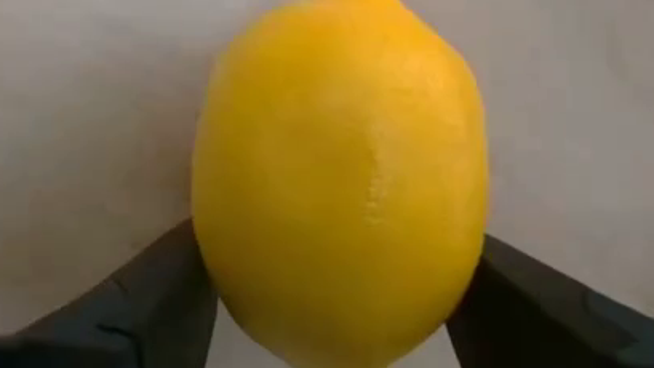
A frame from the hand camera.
- Across, is the yellow lemon bigger than 80 mm?
(a) No (b) Yes
- a
